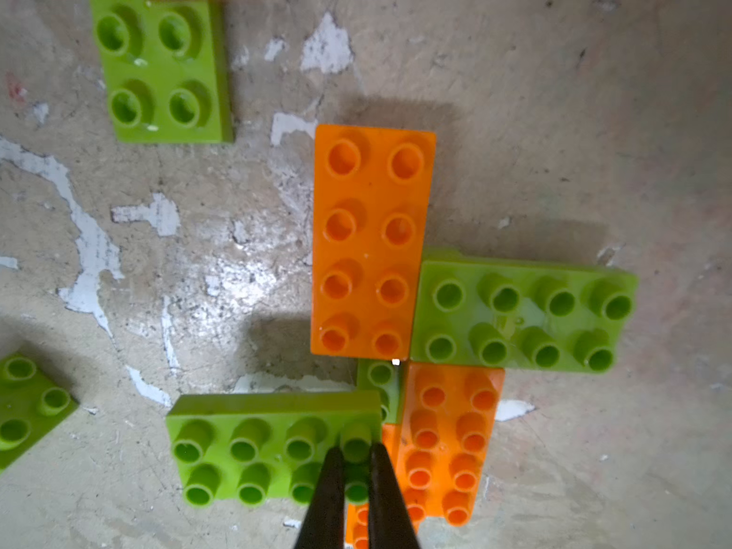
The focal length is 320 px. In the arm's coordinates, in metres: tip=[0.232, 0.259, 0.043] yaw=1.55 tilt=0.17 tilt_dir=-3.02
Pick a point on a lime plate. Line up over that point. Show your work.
Lime plate: pixel (273, 448)
Going straight down, the gripper lands at: (353, 464)
Gap right in the picture ~ -0.025 m
Gap up in the picture ~ 0.002 m
Picture right, in the arm's axes = (cos(yaw), sin(yaw)) = (cos(1.55), sin(1.55)) = (0.021, 1.000)
Picture up, in the arm's axes = (-sin(yaw), cos(yaw)) = (-1.000, 0.021)
Move = gap right * picture right + gap up * picture up = -0.025 * (0.021, 1.000) + 0.002 * (-1.000, 0.021) = (-0.003, -0.025) m
Goal = tip + move = (0.232, 0.259) + (-0.003, -0.025) = (0.229, 0.234) m
Distance to move = sqrt((-0.003)**2 + (-0.025)**2) = 0.025 m
Lined up to begin with (within 0.02 m)? 0.025 >= 0.02, so no
